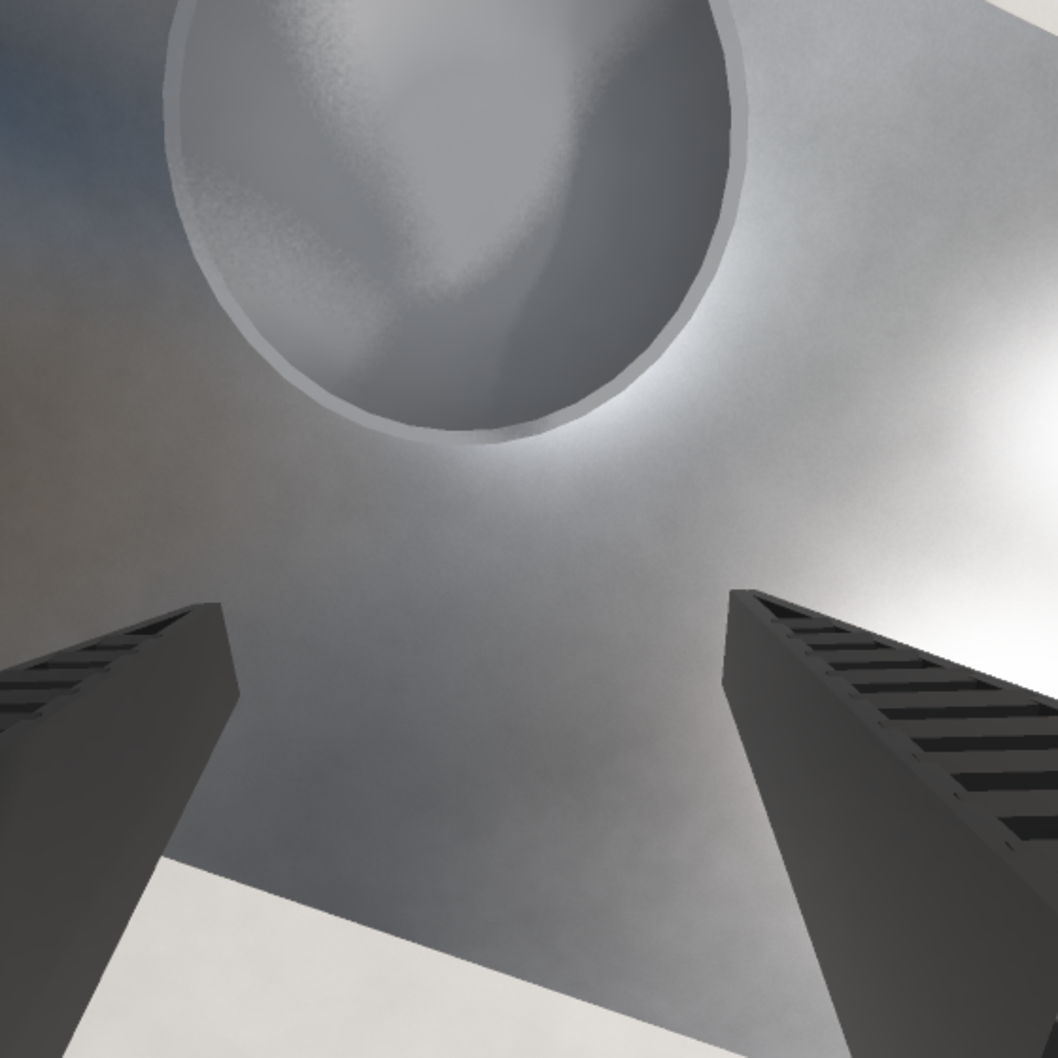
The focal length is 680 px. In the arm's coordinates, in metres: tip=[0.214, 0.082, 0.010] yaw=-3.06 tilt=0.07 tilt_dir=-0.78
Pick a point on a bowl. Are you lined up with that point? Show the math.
Bowl: at (458, 195)
Going straight down, the gripper lands at: (506, 526)
Gap right in the picture ≈ -0.007 m
Gap up in the picture ≈ 0.075 m
Picture right, in the arm's axes = (cos(yaw), sin(yaw)) = (cos(-3.06), sin(-3.06)) = (-0.997, -0.082)
Picture up, in the arm's axes = (-sin(yaw), cos(yaw)) = (0.082, -0.997)
Move = gap right × picture right + gap up × picture up = -0.007 × (-0.997, -0.082) + 0.075 × (0.082, -0.997) = (0.013, -0.074) m
New position = tip + move = (0.214, 0.082) + (0.013, -0.074) = (0.227, 0.008) m
Length of the move = √(0.013² + (-0.074)²) = 0.075 m
Lined up (within 0.02 m)? 0.075 ≥ 0.02, so no
